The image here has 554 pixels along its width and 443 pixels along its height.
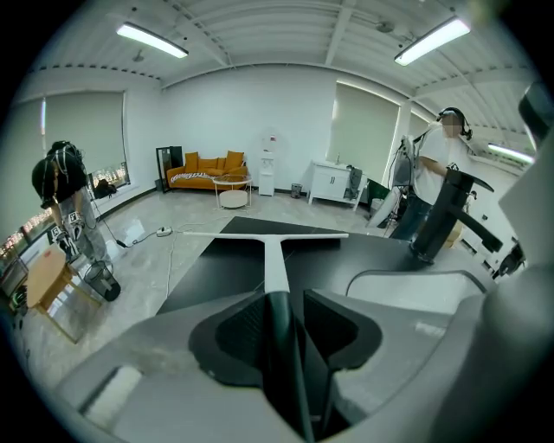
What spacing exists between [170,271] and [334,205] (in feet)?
8.553

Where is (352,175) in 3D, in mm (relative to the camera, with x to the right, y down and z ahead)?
(1192, -811, 1907)

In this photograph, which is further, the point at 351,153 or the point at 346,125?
the point at 351,153

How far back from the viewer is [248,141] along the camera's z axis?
2.211 metres

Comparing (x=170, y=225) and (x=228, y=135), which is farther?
(x=228, y=135)

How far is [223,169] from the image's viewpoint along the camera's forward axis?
2.346 metres

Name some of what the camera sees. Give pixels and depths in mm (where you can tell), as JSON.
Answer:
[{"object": "wooden table", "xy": [48, 285]}, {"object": "orange sofa", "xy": [207, 164], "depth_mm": 2330}, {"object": "grey marbled floor", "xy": [147, 250]}, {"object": "black post", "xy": [442, 221]}, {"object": "white cabinet", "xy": [333, 181], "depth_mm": 2044}, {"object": "squeegee", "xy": [276, 260]}]

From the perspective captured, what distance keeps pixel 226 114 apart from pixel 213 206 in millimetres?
1831

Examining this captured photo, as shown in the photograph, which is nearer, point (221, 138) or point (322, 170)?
point (322, 170)

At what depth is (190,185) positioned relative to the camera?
2.150 meters

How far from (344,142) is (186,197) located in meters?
3.126

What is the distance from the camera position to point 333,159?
2.268 m

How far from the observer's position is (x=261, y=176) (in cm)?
230.4

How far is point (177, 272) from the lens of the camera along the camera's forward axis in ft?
2.835

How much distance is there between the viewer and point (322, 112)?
71.38 inches

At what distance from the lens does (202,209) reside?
175.9 cm

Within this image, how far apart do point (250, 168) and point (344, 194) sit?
1.881m

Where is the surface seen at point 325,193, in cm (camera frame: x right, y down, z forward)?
(78.5, -54.4, 217.7)
